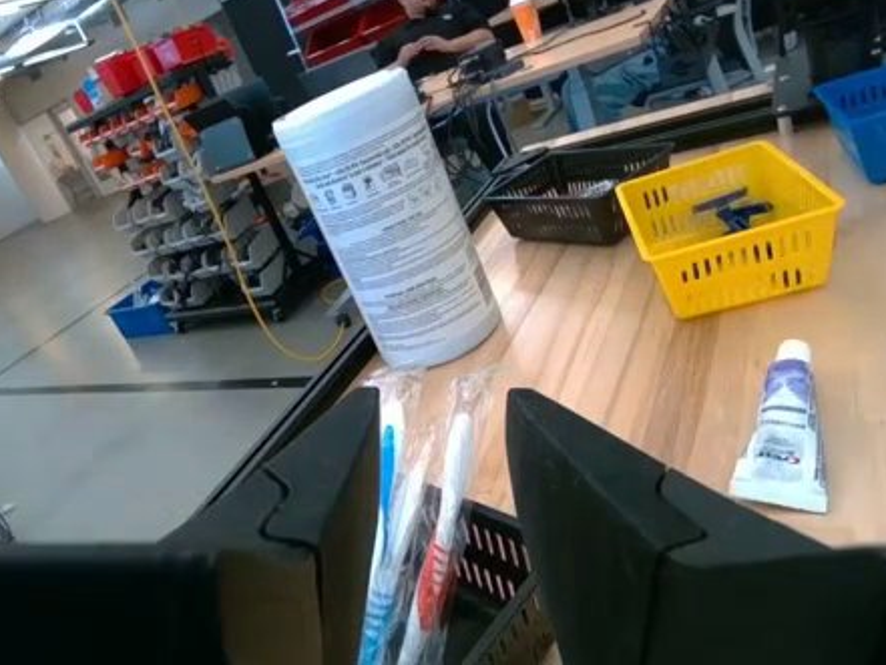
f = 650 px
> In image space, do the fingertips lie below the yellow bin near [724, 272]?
yes
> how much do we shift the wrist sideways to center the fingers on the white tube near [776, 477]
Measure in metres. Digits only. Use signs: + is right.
0.163
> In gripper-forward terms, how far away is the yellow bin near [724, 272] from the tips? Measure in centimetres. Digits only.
29.0
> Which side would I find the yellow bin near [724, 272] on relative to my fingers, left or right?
right
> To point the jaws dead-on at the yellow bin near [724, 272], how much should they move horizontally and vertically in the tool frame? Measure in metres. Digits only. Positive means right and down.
(0.198, 0.060)
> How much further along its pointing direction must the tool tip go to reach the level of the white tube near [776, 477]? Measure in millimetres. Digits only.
149
